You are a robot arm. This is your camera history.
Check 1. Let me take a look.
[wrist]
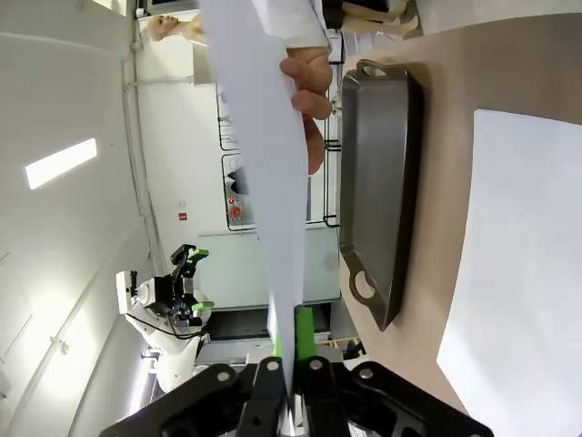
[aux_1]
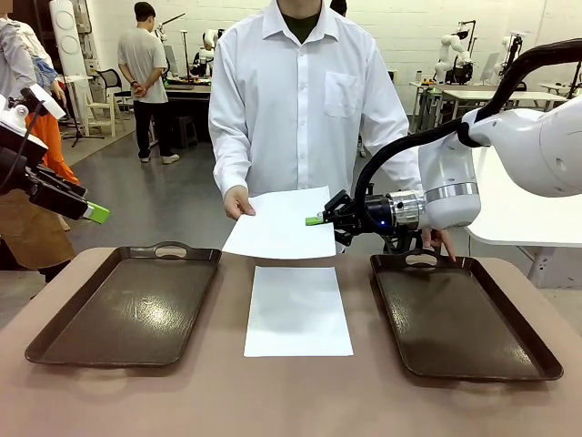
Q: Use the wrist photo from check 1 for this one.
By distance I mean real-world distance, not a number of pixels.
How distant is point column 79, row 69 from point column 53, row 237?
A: 1.58 m.
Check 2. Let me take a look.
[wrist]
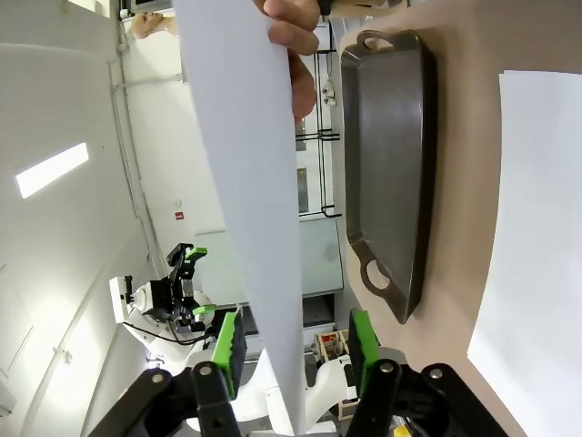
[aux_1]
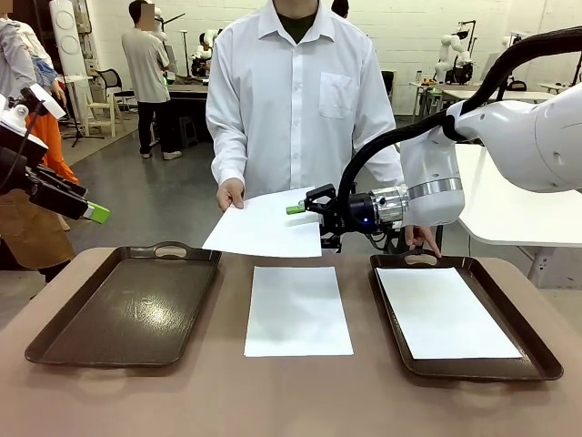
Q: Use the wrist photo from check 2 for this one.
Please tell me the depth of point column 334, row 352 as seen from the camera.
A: 3.62 m.
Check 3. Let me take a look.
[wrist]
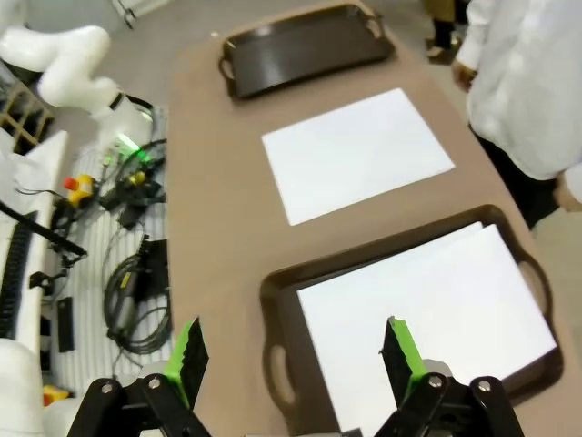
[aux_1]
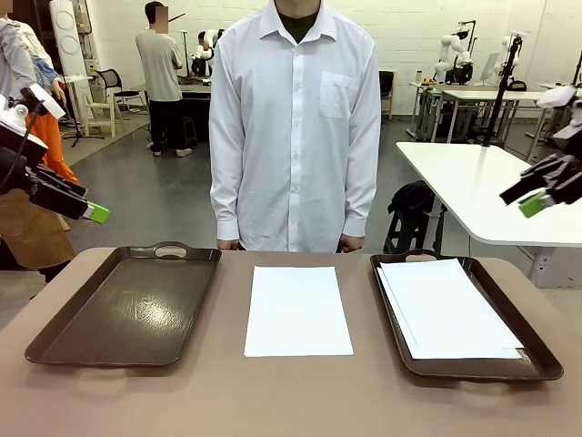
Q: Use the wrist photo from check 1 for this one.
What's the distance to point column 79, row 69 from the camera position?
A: 2.34 m.
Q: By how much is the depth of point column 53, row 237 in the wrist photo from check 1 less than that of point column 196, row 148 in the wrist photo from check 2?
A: 1.96 m.
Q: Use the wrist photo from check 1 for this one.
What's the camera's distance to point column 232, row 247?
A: 4.75 m.
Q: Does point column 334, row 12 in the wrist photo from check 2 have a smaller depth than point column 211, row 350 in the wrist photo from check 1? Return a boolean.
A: True
